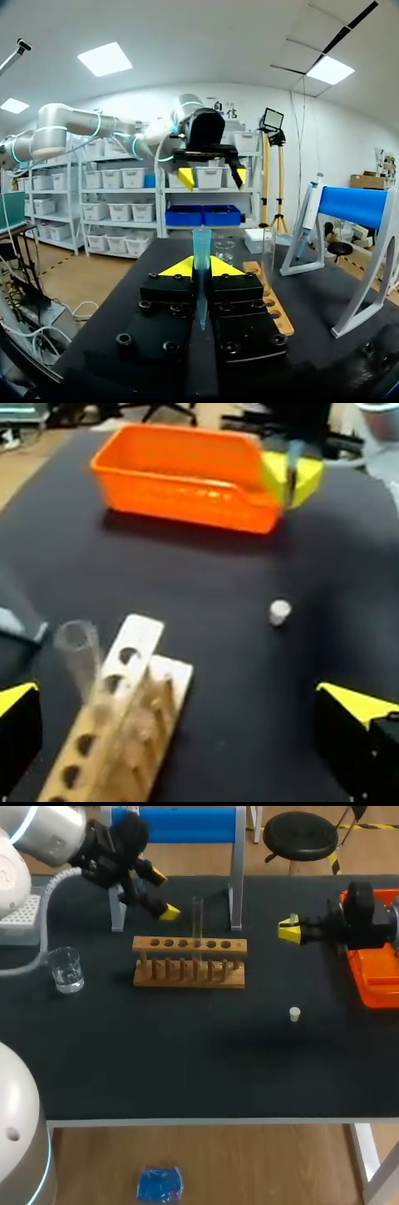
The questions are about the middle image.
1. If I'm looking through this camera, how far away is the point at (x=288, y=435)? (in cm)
30.4 centimeters.
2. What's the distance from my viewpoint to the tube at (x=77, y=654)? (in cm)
20.0 centimeters.
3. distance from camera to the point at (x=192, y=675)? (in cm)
41.8 centimeters.
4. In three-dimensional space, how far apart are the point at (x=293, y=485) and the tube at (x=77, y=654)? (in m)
0.187 meters.
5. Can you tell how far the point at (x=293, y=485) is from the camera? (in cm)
26.0 centimeters.
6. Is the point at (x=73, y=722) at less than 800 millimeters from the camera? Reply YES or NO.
YES.
